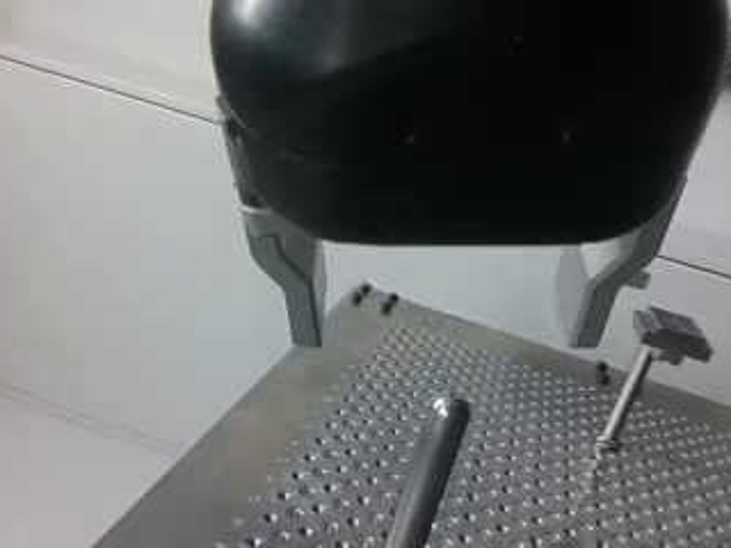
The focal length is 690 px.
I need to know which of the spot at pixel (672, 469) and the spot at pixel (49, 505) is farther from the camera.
the spot at pixel (49, 505)
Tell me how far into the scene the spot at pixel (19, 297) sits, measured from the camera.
1.42 meters
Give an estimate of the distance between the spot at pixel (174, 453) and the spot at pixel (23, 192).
0.58 meters
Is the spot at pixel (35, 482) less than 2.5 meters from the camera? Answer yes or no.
yes
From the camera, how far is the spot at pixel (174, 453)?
1.41 meters
